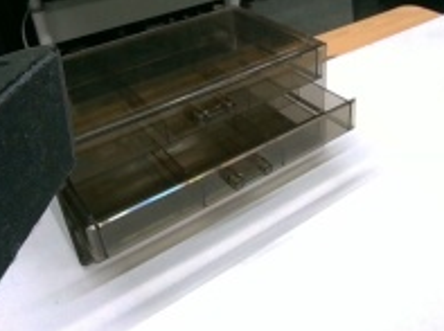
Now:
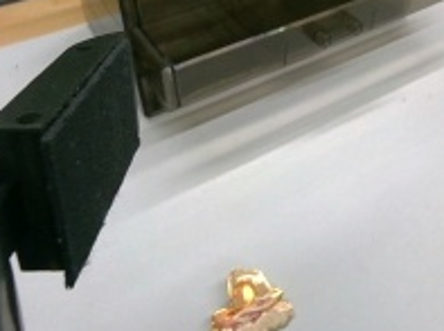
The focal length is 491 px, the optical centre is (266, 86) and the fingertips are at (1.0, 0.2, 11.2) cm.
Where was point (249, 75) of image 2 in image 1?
[173, 219]
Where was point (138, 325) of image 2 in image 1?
out of view
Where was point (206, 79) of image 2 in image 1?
[131, 228]
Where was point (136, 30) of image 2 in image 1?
[68, 190]
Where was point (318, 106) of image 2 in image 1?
[242, 240]
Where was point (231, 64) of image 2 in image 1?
[154, 211]
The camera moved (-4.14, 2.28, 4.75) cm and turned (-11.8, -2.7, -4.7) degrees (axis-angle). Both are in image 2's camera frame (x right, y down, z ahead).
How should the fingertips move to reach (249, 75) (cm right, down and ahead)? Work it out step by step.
Same point in image 1: (173, 219)
Lens distortion: small
Without the rotation = (173, 219) rotated by (11.8, 2.7, 4.7) degrees = (193, 108)
Disparity in x = 193 - 249 = -56 px
Pixels from centre = 193 - 266 = -73 px
Depth = (focal length × move right - pixels from centre × move ahead) / disparity = (491 × (-4.14) - (-73) × 4.75) / (-56) = (-2032.74 - (-346.75)) / (-56) = -1685.99 / (-56) = 30.1 cm
Right of the camera = (x - centre x) × depth / focal length = (249 - 266) × 30.1 / 491 = -1.0 cm
Down from the camera = (y - centre y) × depth / focal length = (75 - 86) × 30.1 / 491 = -0.7 cm
From the fingertips = (right, down, depth) - fingertips = (-1.0, -0.7, 30.1) - (1.0, 0.2, 11.2) = (-2.0, -0.9, 18.9) cm
Between the fingers? no
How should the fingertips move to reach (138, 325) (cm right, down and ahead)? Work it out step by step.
Same point in image 1: out of view, so can't triangulate
Depth by eye ≈ 22.5 cm
Right of the camera ≈ -5.9 cm
Down from the camera ≈ 11.1 cm
From the fingertips = (right, down, depth) - fingertips = (-5.9, 11.1, 22.5) - (1.0, 0.2, 11.2) = (-6.9, 10.9, 11.3) cm
Between the fingers? no
